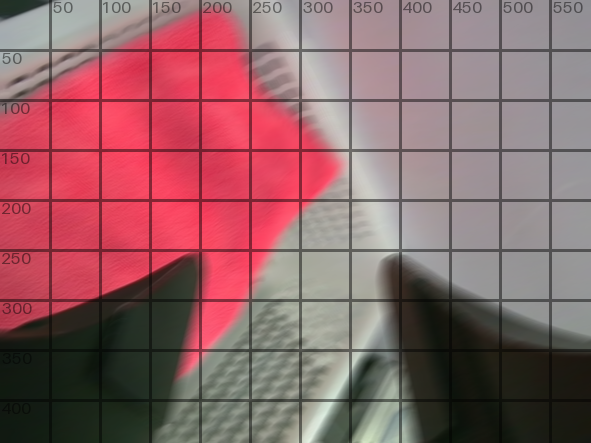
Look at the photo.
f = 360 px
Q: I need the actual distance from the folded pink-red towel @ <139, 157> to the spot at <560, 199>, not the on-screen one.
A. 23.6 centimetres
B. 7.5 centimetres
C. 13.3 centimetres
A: A.
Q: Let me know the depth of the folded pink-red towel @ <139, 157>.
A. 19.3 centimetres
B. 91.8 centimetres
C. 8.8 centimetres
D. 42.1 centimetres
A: A.
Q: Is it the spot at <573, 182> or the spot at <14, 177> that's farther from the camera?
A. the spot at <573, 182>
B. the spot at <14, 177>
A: A.
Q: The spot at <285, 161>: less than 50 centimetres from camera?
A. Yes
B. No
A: A.
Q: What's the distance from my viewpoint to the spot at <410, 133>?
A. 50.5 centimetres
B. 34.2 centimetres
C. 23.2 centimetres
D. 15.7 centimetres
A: C.
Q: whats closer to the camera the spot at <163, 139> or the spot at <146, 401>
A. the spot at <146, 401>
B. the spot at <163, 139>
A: A.
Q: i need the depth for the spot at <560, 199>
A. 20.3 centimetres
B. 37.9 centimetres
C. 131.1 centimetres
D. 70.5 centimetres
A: A.
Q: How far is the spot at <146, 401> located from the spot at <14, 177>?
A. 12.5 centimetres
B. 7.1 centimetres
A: A.
